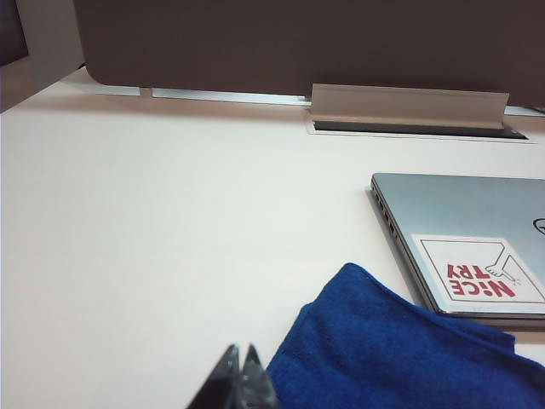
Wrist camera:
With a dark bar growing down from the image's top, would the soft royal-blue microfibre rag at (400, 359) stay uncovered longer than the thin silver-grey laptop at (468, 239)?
yes
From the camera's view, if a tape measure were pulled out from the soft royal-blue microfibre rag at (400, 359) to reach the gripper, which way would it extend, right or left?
left
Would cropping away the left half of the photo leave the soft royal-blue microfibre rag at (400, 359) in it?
yes
